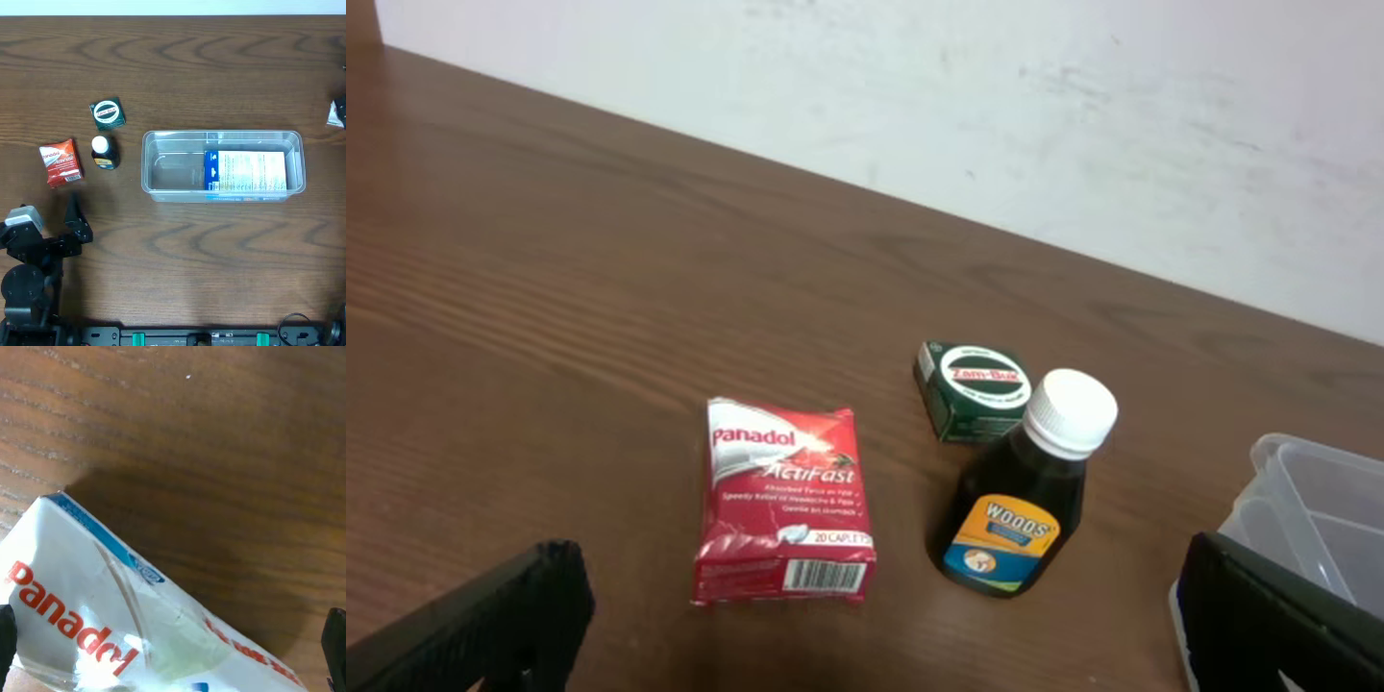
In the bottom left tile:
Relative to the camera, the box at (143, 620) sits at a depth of 9 cm.
